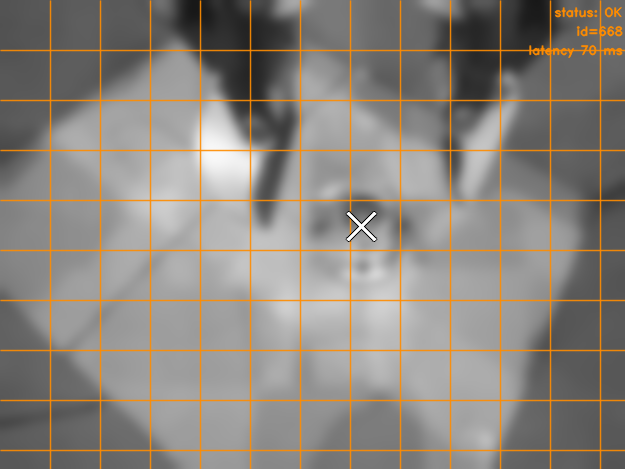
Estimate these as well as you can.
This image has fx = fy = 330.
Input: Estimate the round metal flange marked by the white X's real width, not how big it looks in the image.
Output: 5.7 centimetres.
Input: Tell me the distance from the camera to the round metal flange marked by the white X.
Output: 17.2 centimetres.
